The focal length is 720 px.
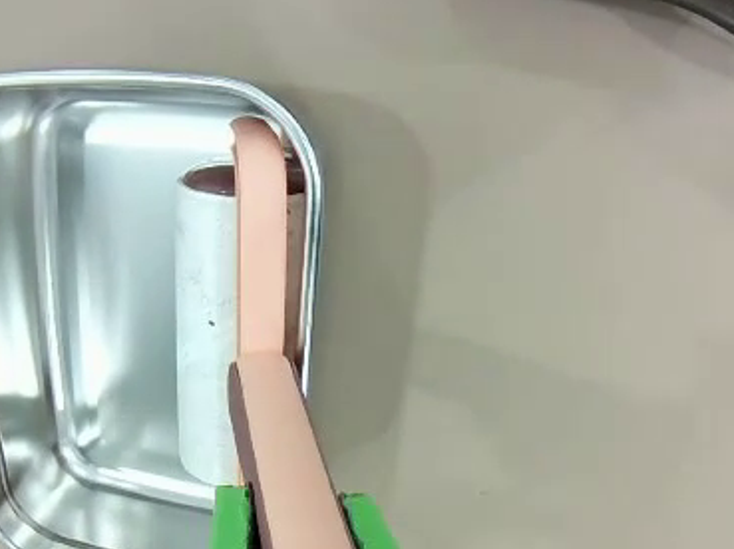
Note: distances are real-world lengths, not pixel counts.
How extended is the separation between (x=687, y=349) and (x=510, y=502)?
91mm

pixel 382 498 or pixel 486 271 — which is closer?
pixel 486 271

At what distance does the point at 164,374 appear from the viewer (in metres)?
0.274

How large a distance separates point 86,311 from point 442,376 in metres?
0.141

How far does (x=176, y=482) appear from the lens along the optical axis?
0.934 feet

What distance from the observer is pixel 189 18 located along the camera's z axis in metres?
0.232

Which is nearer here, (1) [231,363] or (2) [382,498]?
(1) [231,363]

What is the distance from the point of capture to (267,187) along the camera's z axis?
18.7cm

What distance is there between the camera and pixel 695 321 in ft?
0.781

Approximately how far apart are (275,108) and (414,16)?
0.228ft

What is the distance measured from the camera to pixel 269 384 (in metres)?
0.179

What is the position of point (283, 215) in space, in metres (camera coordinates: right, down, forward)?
(-0.022, -0.016, 0.190)

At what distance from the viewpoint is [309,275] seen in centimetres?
20.0

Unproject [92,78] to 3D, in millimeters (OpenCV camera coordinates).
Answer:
(-74, -56, 184)

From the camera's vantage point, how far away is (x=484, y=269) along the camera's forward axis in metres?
0.244

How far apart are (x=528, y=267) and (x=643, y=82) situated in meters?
0.074

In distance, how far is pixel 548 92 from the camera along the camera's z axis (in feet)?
0.734

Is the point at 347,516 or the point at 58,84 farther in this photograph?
the point at 58,84

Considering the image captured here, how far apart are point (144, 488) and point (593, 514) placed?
0.187 metres

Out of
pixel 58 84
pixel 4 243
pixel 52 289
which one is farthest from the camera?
pixel 52 289

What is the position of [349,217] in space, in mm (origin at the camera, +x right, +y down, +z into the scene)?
(-6, -19, 246)

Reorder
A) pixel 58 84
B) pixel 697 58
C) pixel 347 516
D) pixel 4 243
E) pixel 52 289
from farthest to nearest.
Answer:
pixel 52 289
pixel 4 243
pixel 697 58
pixel 58 84
pixel 347 516

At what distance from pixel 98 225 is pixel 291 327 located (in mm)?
103
